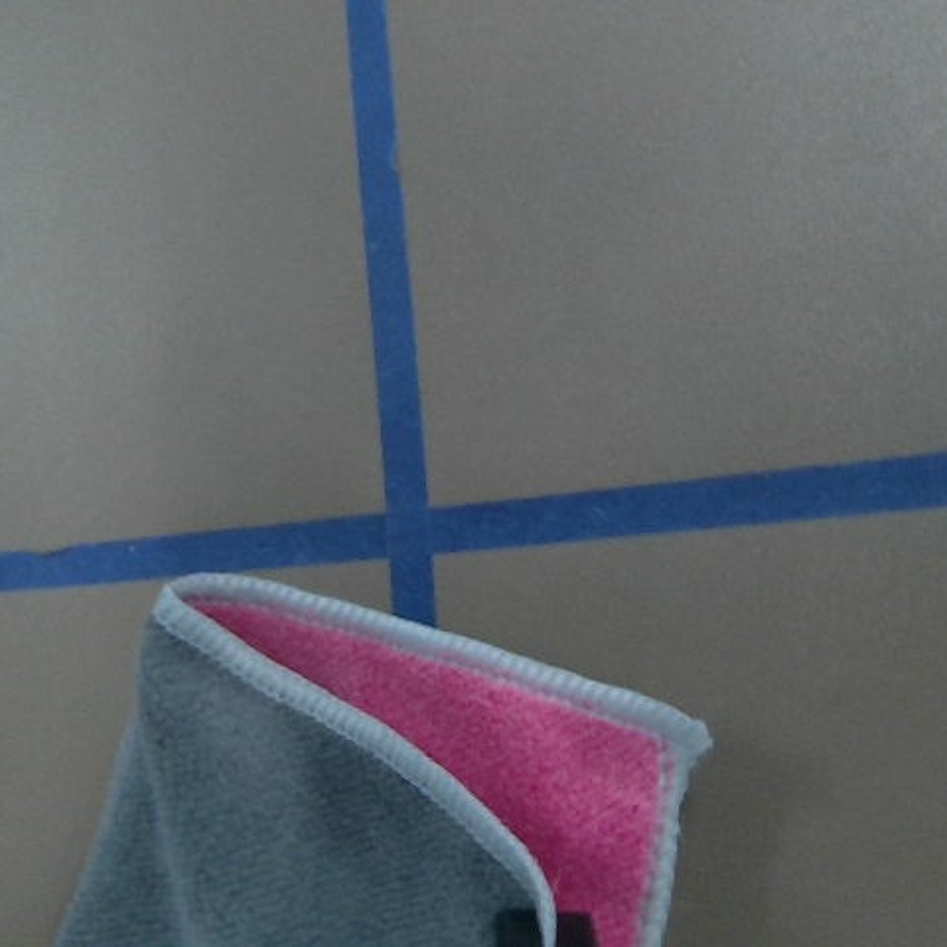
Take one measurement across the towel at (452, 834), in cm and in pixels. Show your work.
Physical size ≈ 12.2 cm
Opposite edges: (120, 753), (670, 888)
Size in pixels = √((670 - 120)² + (888 - 753)²) = 566 px
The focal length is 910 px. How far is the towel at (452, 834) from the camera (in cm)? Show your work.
Distance = focal length × physical size / size in pixels = 910 × 12.2 / 566 = 19.6 cm
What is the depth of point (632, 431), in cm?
19.1
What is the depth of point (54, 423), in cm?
23.5
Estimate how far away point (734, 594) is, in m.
0.181
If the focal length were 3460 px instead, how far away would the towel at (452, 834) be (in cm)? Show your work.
Distance = focal length × physical size / size in pixels = 3460 × 12.2 / 566 = 74.6 cm
